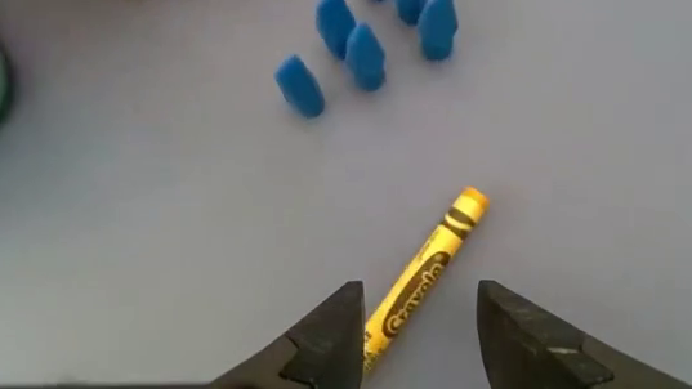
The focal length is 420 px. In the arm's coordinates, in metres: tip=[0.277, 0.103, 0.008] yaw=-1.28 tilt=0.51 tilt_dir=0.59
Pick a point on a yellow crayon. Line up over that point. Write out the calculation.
Yellow crayon: pixel (423, 280)
Going straight down, the gripper lands at: (430, 302)
Error right in the image: about -0.002 m
Error up in the image: about 0.007 m
Image right, in the arm's axes = (cos(yaw), sin(yaw)) = (cos(-1.28), sin(-1.28)) = (0.287, -0.958)
Image up, in the arm's axes = (-sin(yaw), cos(yaw)) = (0.958, 0.287)
Move = error right * image right + error up * image up = -0.002 * (0.287, -0.958) + 0.007 * (0.958, 0.287) = (0.006, 0.004) m
Target = tip + move = (0.277, 0.103) + (0.006, 0.004) = (0.283, 0.107) m
Length of the move = sqrt(0.006^2 + 0.004^2) = 0.007 m
Lined up before the move (within 0.02 m)? 0.007 < 0.02, so yes
